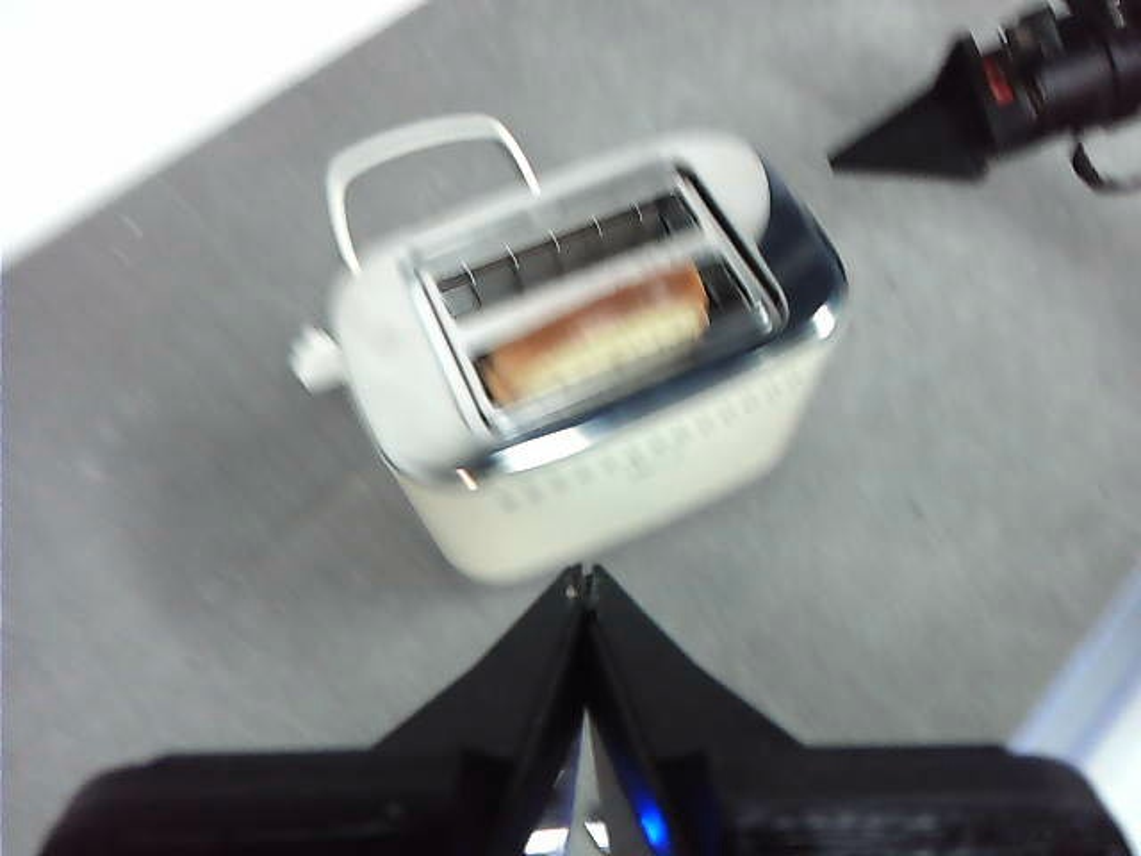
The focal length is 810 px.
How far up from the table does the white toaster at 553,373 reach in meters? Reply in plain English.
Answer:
It's 0.206 m tall.
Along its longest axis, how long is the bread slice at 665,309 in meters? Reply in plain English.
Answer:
That's around 0.113 m.
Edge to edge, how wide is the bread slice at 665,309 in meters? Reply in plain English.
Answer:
Maybe 0.034 m.
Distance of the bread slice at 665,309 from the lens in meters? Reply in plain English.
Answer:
0.379 m from the camera.
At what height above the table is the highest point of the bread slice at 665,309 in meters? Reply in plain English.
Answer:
It reaches 0.209 m.
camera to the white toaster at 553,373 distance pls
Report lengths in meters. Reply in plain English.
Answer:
Roughly 0.382 m.
